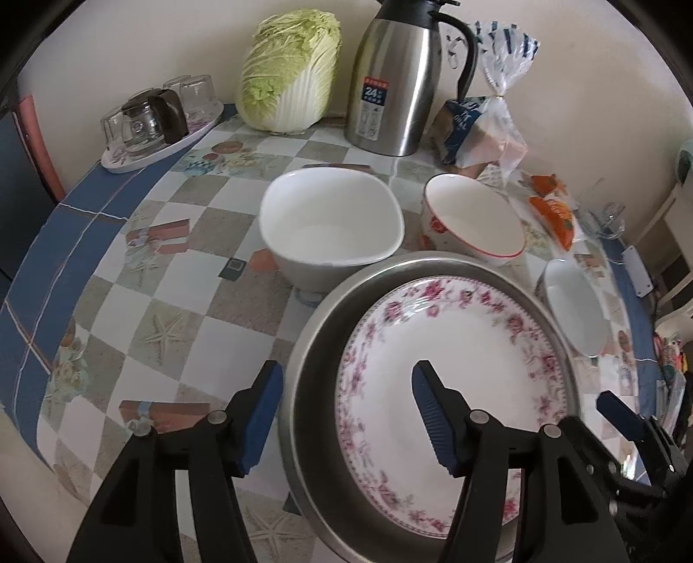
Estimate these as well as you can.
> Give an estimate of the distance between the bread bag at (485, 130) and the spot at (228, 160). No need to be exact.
About 36 cm.
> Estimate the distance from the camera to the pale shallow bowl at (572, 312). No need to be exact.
About 23 cm.
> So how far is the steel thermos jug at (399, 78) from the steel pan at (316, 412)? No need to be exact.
About 38 cm.
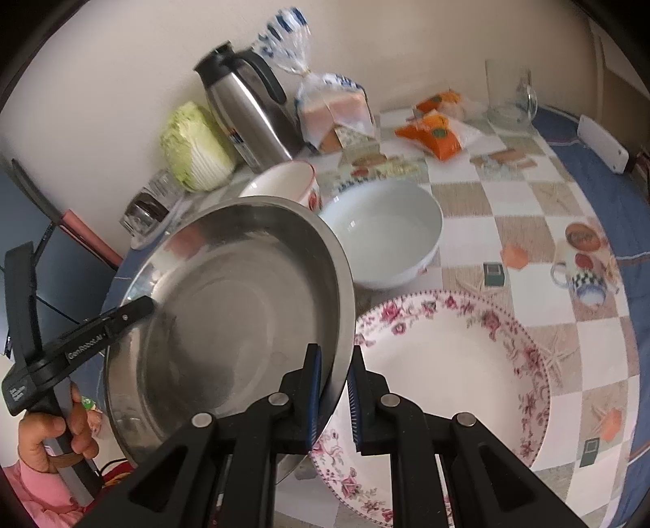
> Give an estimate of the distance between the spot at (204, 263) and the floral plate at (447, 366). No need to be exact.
About 23 cm.
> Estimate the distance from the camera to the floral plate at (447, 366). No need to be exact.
About 17 cm.
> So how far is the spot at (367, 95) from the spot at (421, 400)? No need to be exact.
About 53 cm.
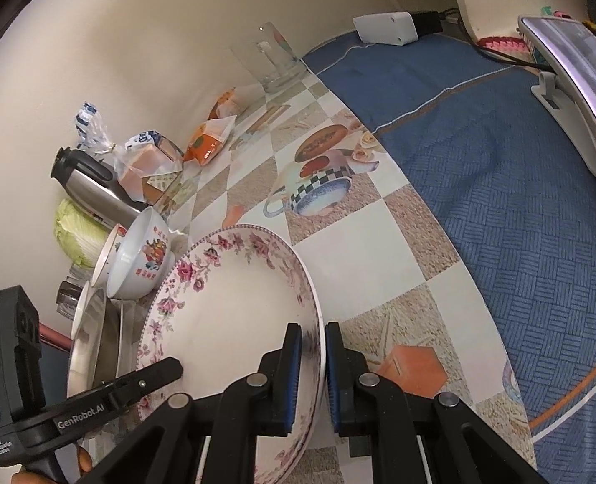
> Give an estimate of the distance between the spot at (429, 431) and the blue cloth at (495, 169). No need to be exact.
About 14 cm.
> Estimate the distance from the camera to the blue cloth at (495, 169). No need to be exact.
About 11 cm.
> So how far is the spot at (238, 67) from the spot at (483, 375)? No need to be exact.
About 59 cm.
